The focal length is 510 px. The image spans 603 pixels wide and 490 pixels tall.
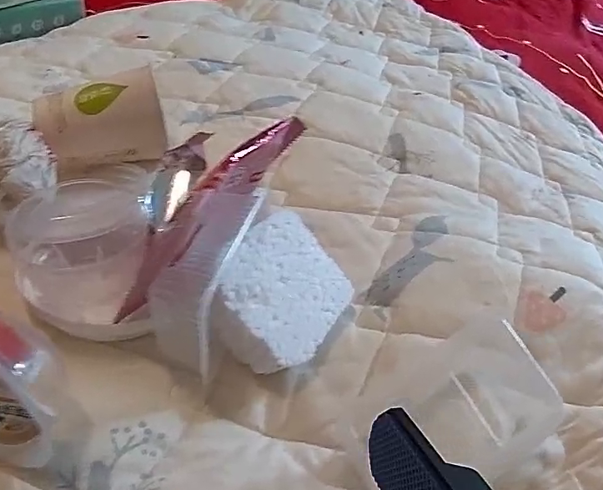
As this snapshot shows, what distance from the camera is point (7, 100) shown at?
1.282ft

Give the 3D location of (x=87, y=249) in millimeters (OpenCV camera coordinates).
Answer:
(-108, 2, 246)

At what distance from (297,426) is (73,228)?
0.157m

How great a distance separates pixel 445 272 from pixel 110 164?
8.88 inches

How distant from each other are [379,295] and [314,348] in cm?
5.5

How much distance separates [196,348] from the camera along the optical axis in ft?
0.674

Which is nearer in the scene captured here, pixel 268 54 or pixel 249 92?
pixel 249 92

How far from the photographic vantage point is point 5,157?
236mm

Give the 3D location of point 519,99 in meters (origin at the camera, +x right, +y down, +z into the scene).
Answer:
(0.245, -0.154, 0.510)

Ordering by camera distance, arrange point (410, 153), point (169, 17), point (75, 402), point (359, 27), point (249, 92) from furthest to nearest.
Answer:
point (359, 27), point (169, 17), point (249, 92), point (410, 153), point (75, 402)

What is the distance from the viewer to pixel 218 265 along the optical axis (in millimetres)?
211

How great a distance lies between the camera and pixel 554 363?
238 millimetres

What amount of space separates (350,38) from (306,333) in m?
0.467

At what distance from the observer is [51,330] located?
0.724ft

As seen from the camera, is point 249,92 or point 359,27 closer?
point 249,92

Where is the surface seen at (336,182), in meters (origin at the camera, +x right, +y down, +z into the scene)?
(0.025, -0.042, 0.350)

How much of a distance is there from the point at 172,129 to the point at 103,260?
0.176 meters

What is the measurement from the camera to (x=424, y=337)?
0.799 feet

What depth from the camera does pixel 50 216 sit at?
262 millimetres

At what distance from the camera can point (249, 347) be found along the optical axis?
21.7 centimetres

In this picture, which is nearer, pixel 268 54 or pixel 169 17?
pixel 268 54

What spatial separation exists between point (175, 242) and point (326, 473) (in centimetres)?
11.6

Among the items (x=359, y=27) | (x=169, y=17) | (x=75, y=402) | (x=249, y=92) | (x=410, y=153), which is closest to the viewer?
(x=75, y=402)
